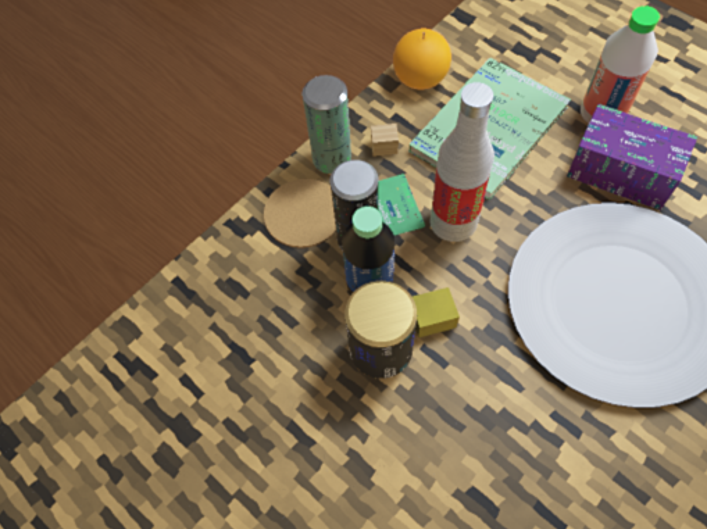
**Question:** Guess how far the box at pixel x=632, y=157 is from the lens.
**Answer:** 31.8 in

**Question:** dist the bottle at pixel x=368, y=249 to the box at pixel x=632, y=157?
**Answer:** 13.9 in

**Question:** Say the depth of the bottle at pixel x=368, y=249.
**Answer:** 27.7 in

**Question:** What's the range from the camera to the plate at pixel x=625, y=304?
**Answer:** 30.8 in

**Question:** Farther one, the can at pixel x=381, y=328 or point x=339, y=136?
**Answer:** point x=339, y=136

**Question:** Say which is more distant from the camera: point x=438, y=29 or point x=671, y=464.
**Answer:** point x=438, y=29

